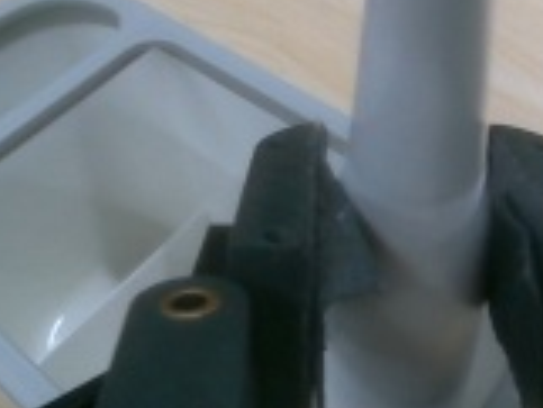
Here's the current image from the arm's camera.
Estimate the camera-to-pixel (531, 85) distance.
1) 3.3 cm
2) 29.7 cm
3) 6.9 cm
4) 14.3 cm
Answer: 2) 29.7 cm
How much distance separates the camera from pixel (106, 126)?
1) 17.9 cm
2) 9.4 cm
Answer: 1) 17.9 cm
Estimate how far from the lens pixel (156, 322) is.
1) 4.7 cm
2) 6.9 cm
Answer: 2) 6.9 cm
